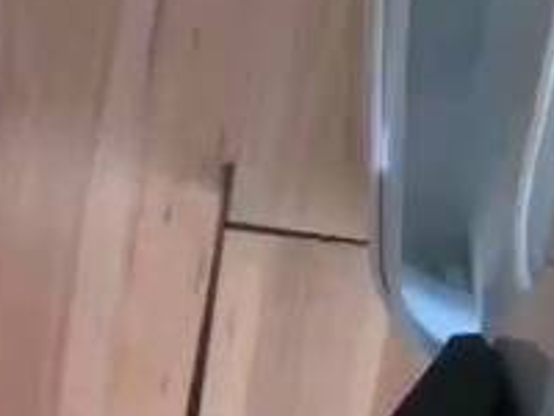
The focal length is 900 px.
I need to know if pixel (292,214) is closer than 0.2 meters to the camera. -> No
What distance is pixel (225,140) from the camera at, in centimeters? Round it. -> 29
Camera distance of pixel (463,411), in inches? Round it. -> 3
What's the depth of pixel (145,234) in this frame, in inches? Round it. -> 12
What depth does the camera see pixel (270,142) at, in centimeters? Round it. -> 29
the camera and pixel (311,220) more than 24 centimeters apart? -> Yes
